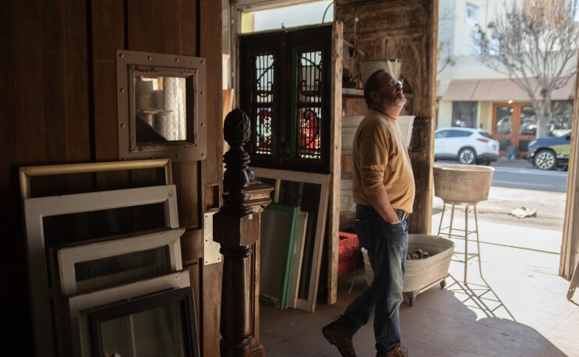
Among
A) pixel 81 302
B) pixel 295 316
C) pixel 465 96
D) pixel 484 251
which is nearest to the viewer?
pixel 81 302

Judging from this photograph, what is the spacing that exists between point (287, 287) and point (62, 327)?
267 cm

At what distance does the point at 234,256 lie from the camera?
219 centimetres

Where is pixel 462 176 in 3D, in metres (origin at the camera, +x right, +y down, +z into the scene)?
(1.52, -0.02, 4.62)

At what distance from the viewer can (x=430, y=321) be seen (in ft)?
13.1

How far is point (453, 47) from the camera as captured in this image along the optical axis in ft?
65.3

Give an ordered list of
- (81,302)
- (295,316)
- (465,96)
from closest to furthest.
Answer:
(81,302)
(295,316)
(465,96)

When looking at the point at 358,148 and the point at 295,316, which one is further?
the point at 295,316

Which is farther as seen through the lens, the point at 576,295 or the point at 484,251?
the point at 484,251

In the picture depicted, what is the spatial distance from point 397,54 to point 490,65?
1542 centimetres

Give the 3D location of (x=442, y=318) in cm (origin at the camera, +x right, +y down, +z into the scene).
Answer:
(118, 108, 405)

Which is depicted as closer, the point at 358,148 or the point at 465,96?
the point at 358,148

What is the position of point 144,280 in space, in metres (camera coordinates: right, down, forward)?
(-0.54, 0.38, 1.93)

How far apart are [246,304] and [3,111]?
1206mm

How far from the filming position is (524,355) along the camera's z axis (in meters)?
3.42

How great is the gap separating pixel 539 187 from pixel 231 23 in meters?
8.44

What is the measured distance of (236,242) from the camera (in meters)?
2.16

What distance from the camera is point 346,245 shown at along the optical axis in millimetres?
4785

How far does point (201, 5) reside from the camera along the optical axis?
225cm

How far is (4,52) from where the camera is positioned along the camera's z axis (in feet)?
5.61

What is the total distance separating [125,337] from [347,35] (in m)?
4.38

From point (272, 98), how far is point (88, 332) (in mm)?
3165

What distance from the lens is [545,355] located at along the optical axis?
135 inches
